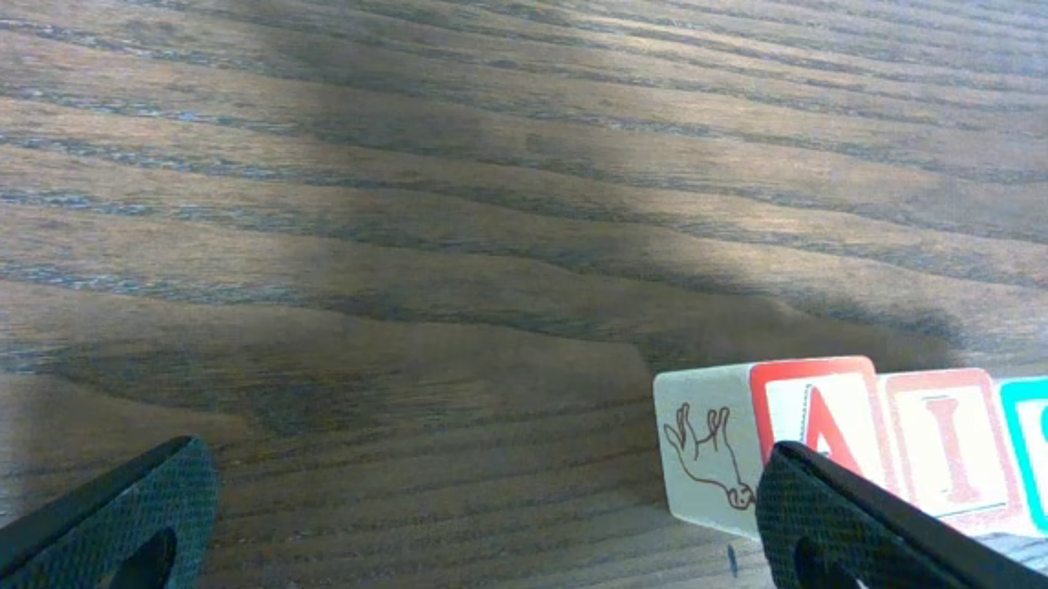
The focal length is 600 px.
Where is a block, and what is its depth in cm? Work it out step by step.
Location: (1032, 397)
Edge pixels: (1030, 379), (1030, 522)
Apparent span = 522 - 379 = 143 px
Physical span ≈ 2.8 cm
Distance = focal length · physical span / apparent span = 600 · 2.8 / 143 = 11.7 cm
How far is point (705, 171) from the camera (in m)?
0.148
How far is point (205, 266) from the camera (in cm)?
10.8
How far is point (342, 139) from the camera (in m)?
0.121
